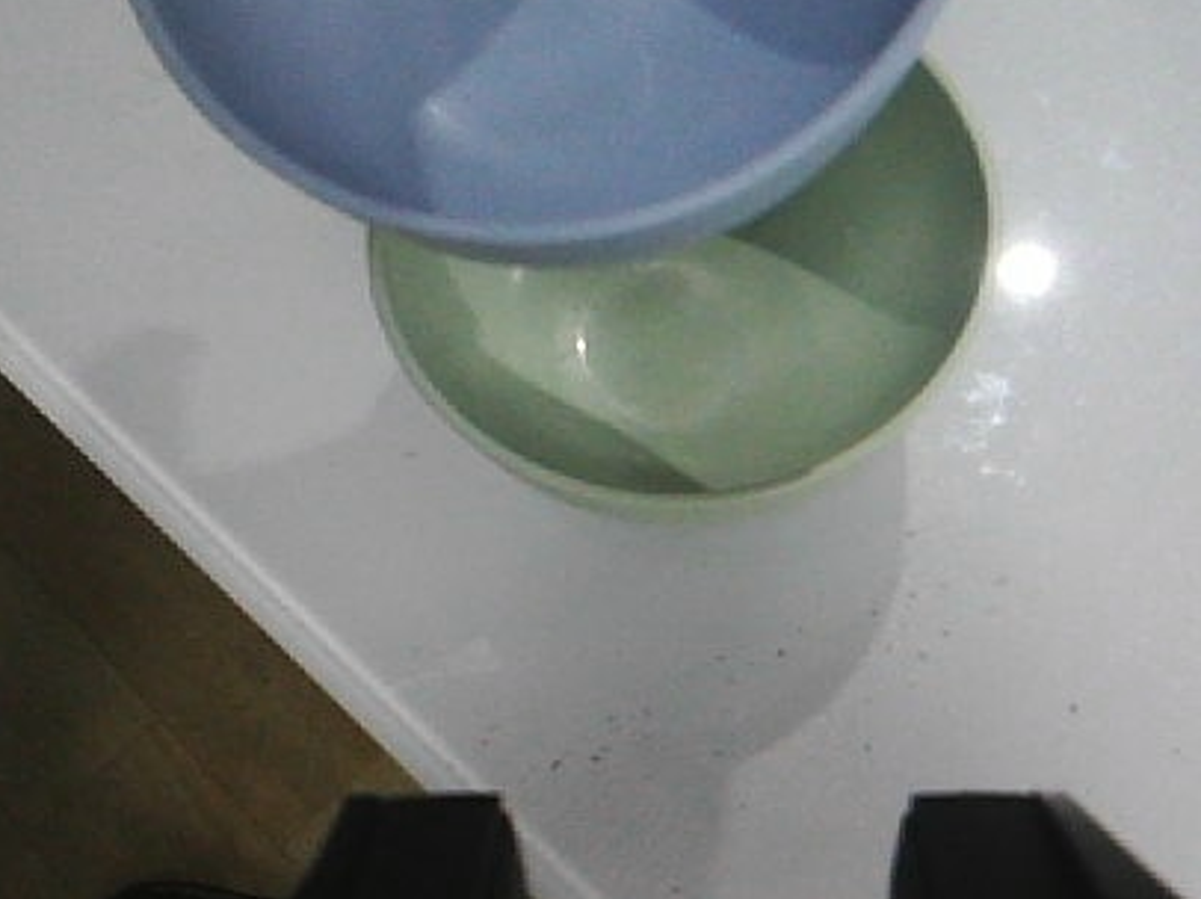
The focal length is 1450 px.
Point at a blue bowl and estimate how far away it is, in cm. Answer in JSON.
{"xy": [510, 45], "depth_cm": 29.7}
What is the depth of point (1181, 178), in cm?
38.5
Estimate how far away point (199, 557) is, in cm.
35.3
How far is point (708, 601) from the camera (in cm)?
34.3
